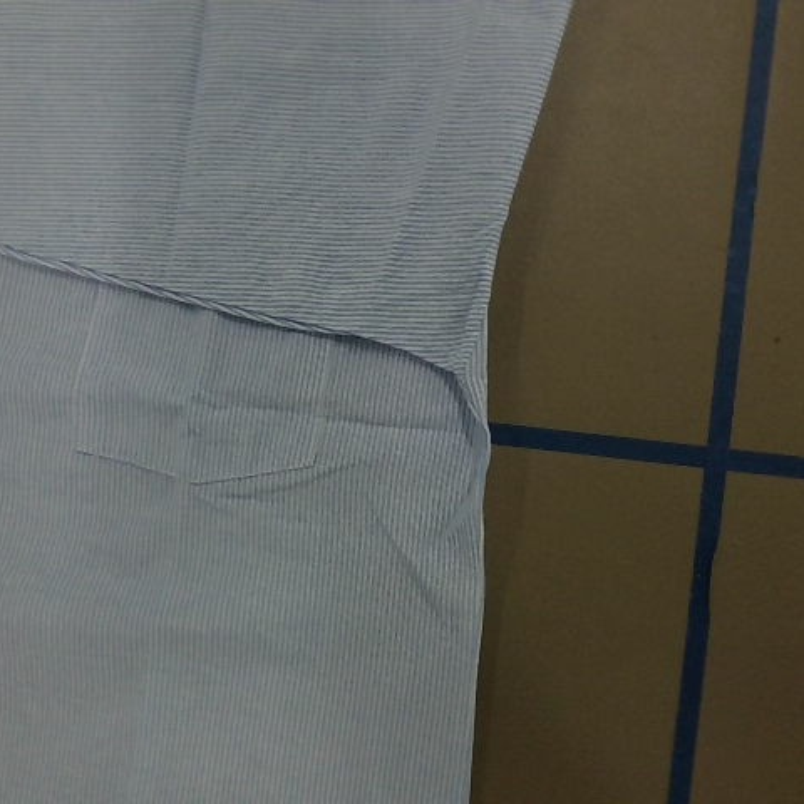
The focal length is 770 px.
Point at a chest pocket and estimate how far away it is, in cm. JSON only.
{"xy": [196, 394], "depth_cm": 35.5}
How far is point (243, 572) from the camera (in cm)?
35.2
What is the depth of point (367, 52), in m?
0.364
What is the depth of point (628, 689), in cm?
34.8
